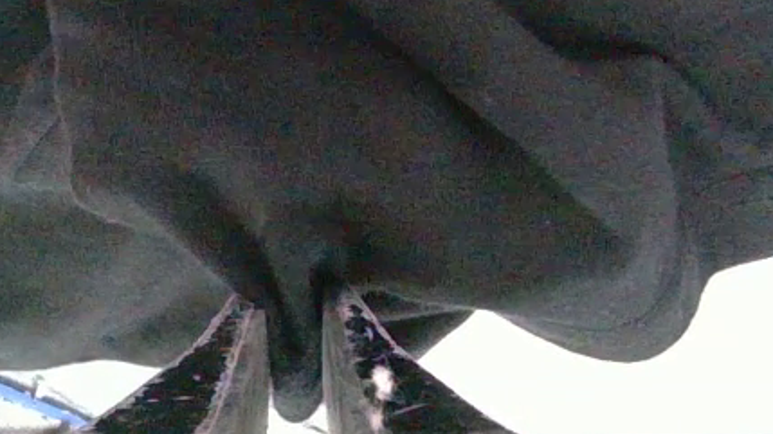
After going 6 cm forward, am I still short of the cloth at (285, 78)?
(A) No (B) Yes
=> A
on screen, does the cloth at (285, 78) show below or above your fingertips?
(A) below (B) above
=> B
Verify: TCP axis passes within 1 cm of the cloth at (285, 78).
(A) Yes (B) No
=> B
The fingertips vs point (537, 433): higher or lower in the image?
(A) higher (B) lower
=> A
